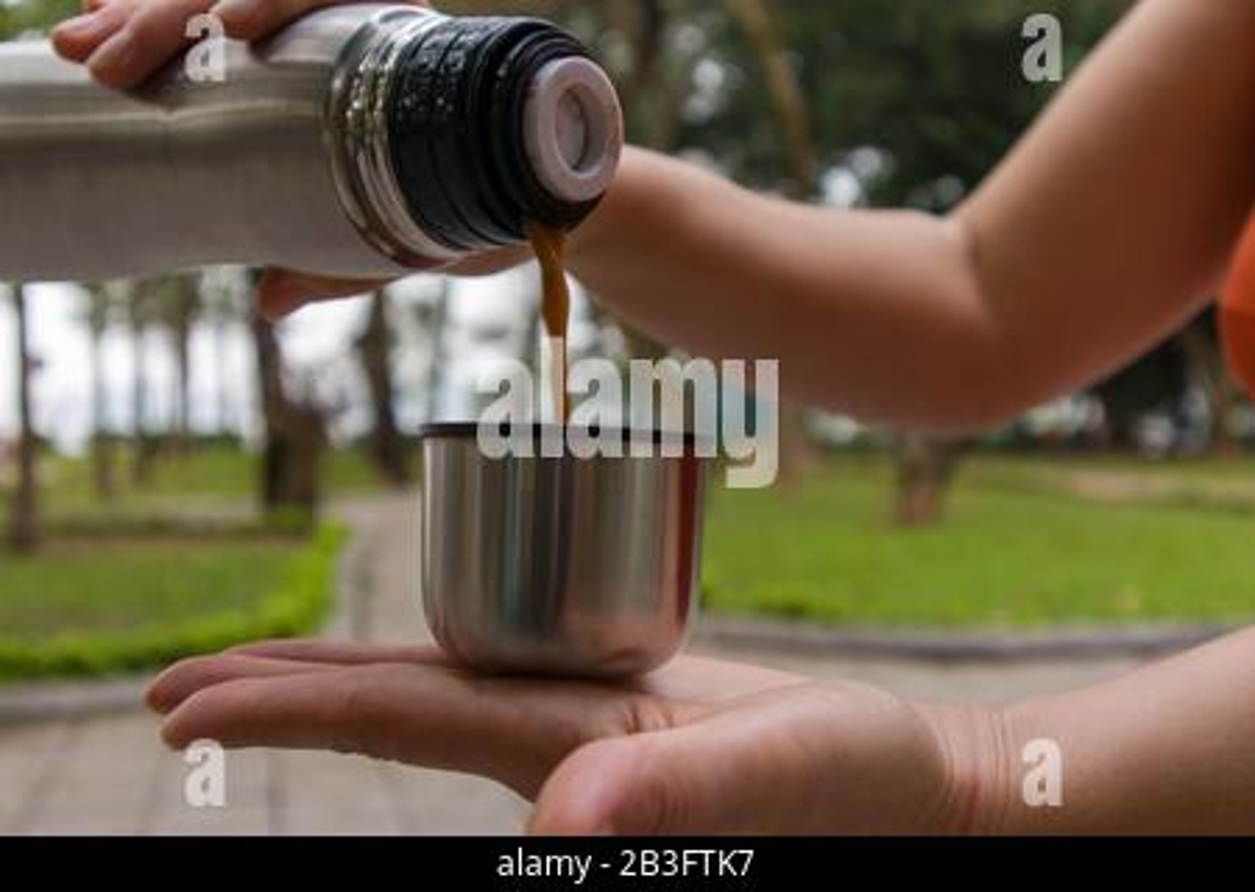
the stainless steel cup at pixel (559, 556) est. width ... 7.1 cm
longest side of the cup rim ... 7.4 cm
